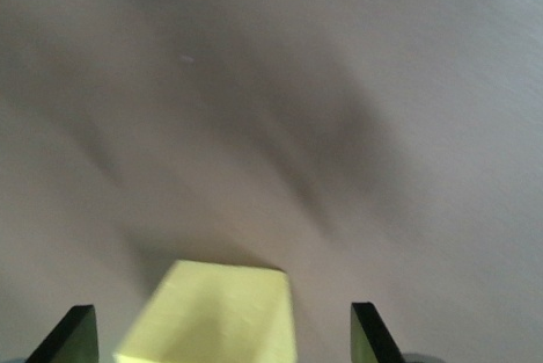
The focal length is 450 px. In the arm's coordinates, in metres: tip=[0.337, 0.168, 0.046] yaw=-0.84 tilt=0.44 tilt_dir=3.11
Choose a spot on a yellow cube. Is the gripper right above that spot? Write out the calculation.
Yellow cube: pixel (217, 354)
Spot straight below the gripper: (262, 232)
Gap right in the picture ~ -0.002 m
Gap up in the picture ~ -0.019 m
Picture right, in the arm's axes = (cos(yaw), sin(yaw)) = (cos(-0.84), sin(-0.84)) = (0.667, -0.745)
Picture up, in the arm's axes = (-sin(yaw), cos(yaw)) = (0.745, 0.667)
Move = gap right * picture right + gap up * picture up = -0.002 * (0.667, -0.745) + (-0.019) * (0.745, 0.667) = (-0.015, -0.011) m
Goal = tip + move = (0.337, 0.168) + (-0.015, -0.011) = (0.322, 0.157) m
Distance to move = sqrt((-0.015)**2 + (-0.011)**2) = 0.019 m
Lined up (within 0.02 m)? 0.019 < 0.02, so yes
